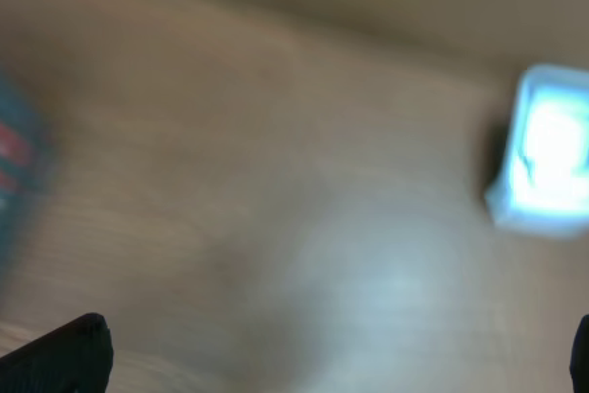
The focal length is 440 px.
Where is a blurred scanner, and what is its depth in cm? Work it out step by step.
Location: (553, 150)
Edge pixels: (537, 233), (570, 68)
Span in pixels = sqrt((570 - 537)^2 + (233 - 68)^2) = 168 px
Physical span ≈ 17.0 cm
Depth = focal length * physical span / span in pixels = 440 * 17.0 / 168 = 44.5 cm
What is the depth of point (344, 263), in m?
0.432
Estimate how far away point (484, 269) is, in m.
0.444
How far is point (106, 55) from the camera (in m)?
0.466
